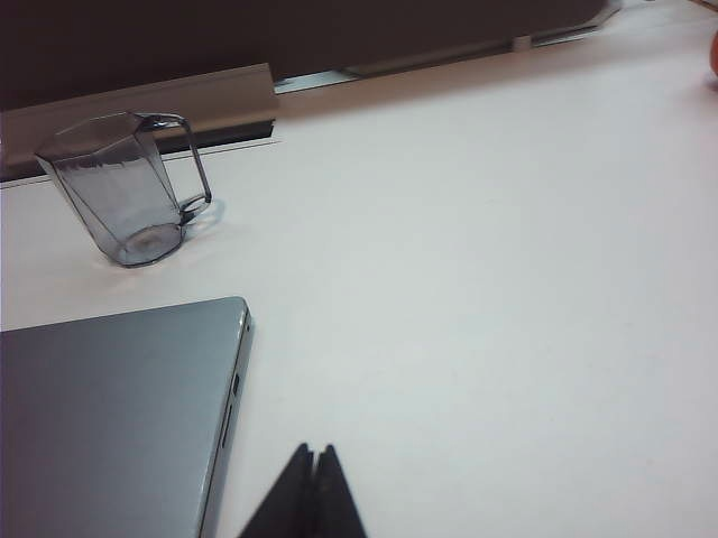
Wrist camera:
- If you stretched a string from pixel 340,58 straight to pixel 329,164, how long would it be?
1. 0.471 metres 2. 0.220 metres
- 2.
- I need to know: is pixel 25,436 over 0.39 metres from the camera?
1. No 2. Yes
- 1.
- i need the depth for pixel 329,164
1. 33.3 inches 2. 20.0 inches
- 2.
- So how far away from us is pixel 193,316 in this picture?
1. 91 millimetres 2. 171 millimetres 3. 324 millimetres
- 3.
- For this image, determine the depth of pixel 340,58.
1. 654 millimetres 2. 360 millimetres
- 1.
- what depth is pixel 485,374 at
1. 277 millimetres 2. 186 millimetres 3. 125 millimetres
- 1.
